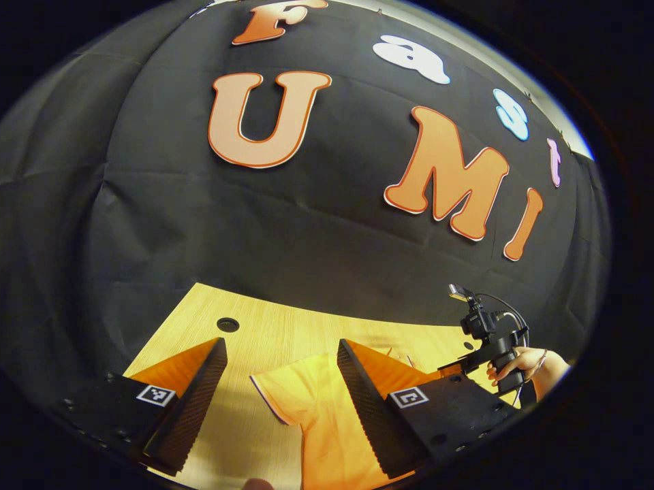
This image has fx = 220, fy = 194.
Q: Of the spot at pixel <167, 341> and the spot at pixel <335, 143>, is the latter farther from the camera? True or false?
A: True
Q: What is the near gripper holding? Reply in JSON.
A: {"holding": null}
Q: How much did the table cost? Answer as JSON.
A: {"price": null, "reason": "can't tell from the photo"}
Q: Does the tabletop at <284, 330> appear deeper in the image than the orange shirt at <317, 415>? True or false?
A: True
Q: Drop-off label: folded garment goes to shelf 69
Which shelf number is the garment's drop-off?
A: Shelf 69
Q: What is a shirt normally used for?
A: It is worn to cover the upper body.
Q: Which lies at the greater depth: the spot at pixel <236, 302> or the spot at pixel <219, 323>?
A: spot at pixel <236, 302>
